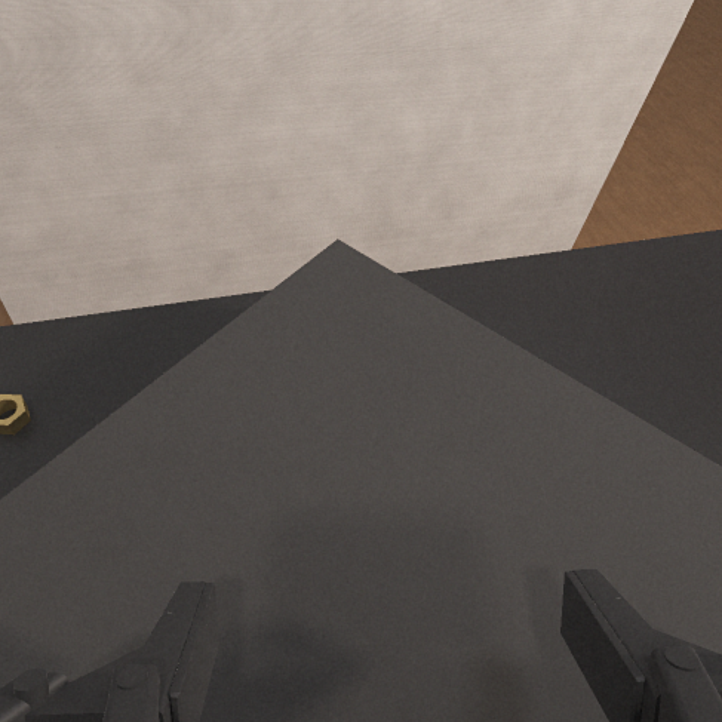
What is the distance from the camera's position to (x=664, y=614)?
0.15 metres

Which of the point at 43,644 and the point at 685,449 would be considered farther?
the point at 685,449

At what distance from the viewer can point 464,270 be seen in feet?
0.96

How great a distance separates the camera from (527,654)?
0.475ft

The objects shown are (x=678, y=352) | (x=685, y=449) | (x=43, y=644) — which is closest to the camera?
(x=43, y=644)

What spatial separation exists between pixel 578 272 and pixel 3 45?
1.540ft

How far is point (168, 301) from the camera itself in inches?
28.73

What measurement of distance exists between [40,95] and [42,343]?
1.211 feet

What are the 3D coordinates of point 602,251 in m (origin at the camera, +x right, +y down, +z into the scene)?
(0.123, -0.056, 0.312)

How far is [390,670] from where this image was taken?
0.14 m

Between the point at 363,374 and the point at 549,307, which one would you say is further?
the point at 549,307

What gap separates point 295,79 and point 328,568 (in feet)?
1.69

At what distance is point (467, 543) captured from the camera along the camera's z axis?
0.16 meters

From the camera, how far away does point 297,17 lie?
51.4 cm

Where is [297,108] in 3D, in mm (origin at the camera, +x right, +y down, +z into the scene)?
(-62, -243, 580)

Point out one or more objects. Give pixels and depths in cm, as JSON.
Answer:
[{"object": "box", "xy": [353, 540], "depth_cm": 15.7}, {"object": "nut", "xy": [2, 408], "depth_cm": 21.8}]

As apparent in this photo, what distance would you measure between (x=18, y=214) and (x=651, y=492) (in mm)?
611

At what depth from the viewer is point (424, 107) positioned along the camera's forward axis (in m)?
0.62
